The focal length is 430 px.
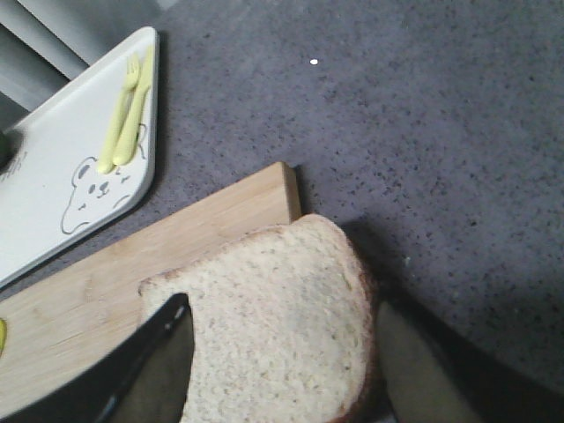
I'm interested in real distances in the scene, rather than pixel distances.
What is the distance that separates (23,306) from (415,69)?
0.352m

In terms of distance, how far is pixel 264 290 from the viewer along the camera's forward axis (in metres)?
0.213

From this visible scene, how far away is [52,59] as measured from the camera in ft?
1.911

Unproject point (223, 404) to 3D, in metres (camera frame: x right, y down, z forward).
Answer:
(-0.025, 0.091, 0.197)

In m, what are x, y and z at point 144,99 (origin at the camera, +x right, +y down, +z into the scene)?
(-0.137, -0.104, 0.443)

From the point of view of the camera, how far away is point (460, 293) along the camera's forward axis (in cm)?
19.5

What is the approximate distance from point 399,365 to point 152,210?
29.2 centimetres

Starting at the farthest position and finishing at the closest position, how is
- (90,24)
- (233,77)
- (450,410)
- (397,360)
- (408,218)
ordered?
(90,24)
(233,77)
(408,218)
(397,360)
(450,410)

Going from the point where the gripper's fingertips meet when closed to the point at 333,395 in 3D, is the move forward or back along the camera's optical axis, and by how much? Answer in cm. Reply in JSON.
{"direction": "forward", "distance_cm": 5.5}

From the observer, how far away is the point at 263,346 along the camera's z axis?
0.199 meters

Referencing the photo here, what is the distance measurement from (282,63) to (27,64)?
423 mm

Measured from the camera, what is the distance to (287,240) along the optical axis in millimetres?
219

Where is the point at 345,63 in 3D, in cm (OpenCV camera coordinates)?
(4.7, -9.9, 31.0)

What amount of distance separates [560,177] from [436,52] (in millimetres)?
113

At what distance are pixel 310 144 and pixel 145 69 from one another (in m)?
0.262

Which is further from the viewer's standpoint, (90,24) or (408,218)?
(90,24)

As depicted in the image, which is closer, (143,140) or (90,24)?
(143,140)

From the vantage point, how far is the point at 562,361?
6.42 inches

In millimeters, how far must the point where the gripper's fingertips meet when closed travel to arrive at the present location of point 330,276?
82

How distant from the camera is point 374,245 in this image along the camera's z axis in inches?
8.99

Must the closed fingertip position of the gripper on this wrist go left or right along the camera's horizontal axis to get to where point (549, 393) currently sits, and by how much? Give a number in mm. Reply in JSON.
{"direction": "right", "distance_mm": 37}

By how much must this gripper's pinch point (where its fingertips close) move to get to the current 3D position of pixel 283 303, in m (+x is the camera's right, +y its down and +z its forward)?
(-0.001, 0.016, 0.087)

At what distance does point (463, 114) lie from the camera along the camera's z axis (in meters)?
0.237

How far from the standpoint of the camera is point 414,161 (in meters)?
0.239

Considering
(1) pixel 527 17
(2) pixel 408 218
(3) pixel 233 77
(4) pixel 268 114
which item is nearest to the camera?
(2) pixel 408 218

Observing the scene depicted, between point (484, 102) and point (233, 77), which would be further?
point (233, 77)

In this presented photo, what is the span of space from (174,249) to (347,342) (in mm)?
152
